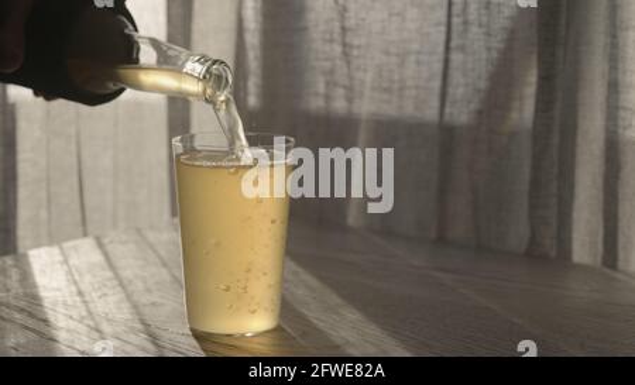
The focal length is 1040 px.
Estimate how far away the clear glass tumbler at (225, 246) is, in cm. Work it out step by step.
Edge pixels: (248, 133), (248, 335)
True size ~ 18.3 cm
Apparent size = 335 - 133 = 202 px
Depth = focal length * true size / apparent size = 1040 * 18.3 / 202 = 94.2 cm
